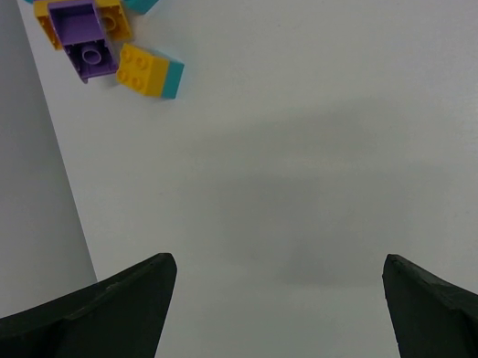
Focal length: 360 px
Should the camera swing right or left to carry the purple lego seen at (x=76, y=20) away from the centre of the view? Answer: right
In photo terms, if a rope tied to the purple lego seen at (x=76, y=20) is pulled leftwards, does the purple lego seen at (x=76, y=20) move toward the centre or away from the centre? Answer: away from the centre
